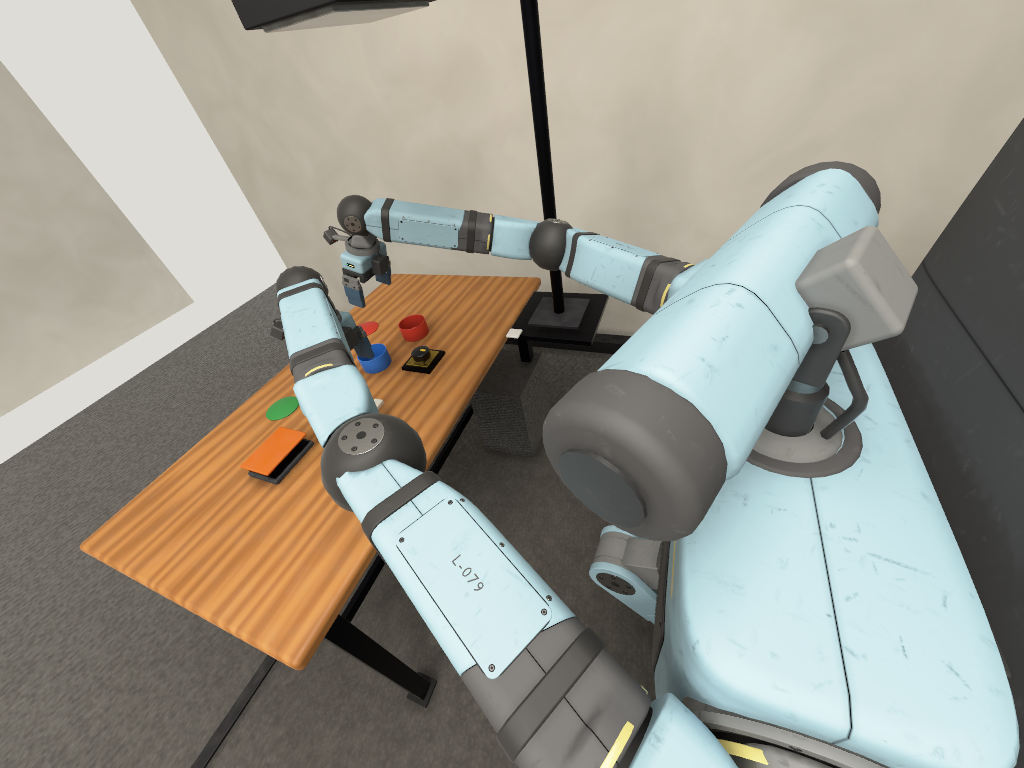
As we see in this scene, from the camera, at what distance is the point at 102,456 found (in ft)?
7.545

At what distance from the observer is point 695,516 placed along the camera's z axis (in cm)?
16.2

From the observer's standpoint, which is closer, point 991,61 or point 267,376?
point 991,61

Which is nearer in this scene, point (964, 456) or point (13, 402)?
point (964, 456)

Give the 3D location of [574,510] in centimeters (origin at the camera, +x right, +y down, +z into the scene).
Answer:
(24.9, 50.3, 154.8)

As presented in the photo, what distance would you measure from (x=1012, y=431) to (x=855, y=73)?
1.624 m

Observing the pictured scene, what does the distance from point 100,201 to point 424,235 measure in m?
4.149

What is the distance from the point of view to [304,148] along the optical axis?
213.9 centimetres

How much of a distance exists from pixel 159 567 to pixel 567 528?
3.883ft

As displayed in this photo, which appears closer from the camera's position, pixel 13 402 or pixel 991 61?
pixel 991 61

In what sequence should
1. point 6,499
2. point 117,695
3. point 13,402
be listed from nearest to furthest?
point 117,695 → point 6,499 → point 13,402

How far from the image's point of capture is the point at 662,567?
409 millimetres

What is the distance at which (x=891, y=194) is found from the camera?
4.599 feet

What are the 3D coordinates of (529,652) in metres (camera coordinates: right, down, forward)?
(0.011, 0.172, 0.250)

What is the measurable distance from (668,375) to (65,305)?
4644 mm

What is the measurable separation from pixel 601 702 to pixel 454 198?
2.157 m

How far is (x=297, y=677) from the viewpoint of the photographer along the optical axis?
1275 millimetres

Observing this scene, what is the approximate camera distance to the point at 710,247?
1737mm

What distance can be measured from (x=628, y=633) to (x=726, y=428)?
131.8 cm

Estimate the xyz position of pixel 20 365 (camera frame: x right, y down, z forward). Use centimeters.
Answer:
(-364.9, -13.7, 288.9)

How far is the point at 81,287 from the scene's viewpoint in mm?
3131

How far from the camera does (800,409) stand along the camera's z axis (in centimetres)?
27.4

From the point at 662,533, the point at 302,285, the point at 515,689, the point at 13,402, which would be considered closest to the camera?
the point at 662,533
